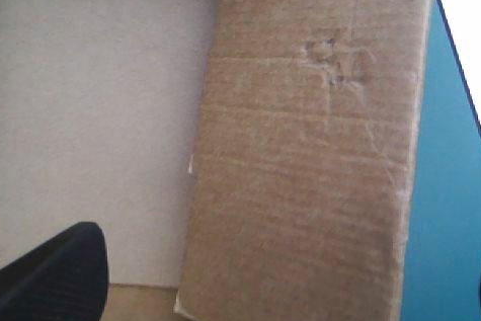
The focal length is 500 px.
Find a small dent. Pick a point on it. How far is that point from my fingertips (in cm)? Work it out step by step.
Where the fingertips would meet: at (296, 260), depth ≈ 12.2 cm
Small dent: at (337, 62), depth ≈ 18.8 cm
Ahead = object depth − fingertip depth = 18.8 − 12.2 = 6.6 cm
Right of the fingertips ≈ 1.6 cm
Down from the fingertips ≈ -5.7 cm
Straight-line distance = √(ahead² + right² + down²) = √(6.6² + 1.6² + (-5.7)²) = 8.9 cm
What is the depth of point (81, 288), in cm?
10.8
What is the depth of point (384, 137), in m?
0.174
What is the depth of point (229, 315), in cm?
20.3
